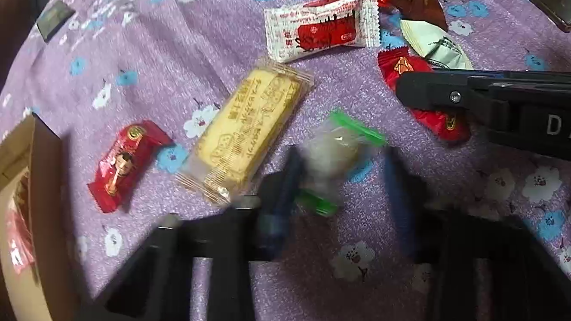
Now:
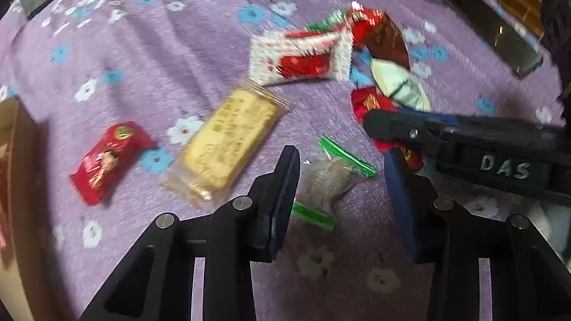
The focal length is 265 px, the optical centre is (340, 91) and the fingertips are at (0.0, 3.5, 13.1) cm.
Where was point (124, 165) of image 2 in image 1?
[141, 167]
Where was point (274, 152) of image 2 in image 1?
[300, 135]
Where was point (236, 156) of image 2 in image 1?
[254, 144]
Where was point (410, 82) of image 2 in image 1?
[448, 41]
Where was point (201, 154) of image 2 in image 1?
[216, 146]
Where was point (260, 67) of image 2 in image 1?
[277, 42]
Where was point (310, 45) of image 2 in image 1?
[330, 10]
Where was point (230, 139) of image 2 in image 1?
[248, 126]
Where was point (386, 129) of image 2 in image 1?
[424, 94]
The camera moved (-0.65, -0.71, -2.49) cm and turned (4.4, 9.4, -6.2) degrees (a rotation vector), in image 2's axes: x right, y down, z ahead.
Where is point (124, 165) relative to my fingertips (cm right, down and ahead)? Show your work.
Match in image 1: (141, 167)
Lens distortion: noticeable, but triangulation still works here
Without the rotation = (141, 167) rotated by (-4.4, -9.4, 6.2) degrees = (46, 175)
Shift in x = 46 - 124 = -78 px
Pixels from centre = 46 - 340 = -294 px
Depth = (focal length * move right - pixels from centre * move ahead) / shift = (265 * (-0.65) - (-294) * (-2.49)) / (-78) = (-172.25 - 732.06) / (-78) = -904.31 / (-78) = 11.6 cm
Right of the camera ~ -13.1 cm
Down from the camera ~ 4.5 cm
From the fingertips = (right, down, depth) - fingertips = (-13.1, 4.5, 11.6) - (0.0, 3.5, 13.1) = (-13.1, 1.0, -1.5) cm
If I closed now, would that point be between the fingertips? no
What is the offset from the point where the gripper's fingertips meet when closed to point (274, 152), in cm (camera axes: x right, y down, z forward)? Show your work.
Match in image 1: (300, 135)
Lens distortion: small
Without the rotation = (300, 135) rotated by (-4.4, -9.4, 6.2) degrees = (247, 151)
Shift in x = 247 - 274 = -27 px
Pixels from centre = 247 - 340 = -93 px
Depth = (focal length * move right - pixels from centre * move ahead) / shift = (265 * (-0.65) - (-93) * (-2.49)) / (-27) = (-172.25 - 231.57) / (-27) = -403.82 / (-27) = 15.0 cm
Right of the camera ~ -3.9 cm
Down from the camera ~ 3.6 cm
From the fingertips = (right, down, depth) - fingertips = (-3.9, 3.6, 15.0) - (0.0, 3.5, 13.1) = (-3.9, 0.1, 1.9) cm
If I closed now, would that point be between the fingertips? no
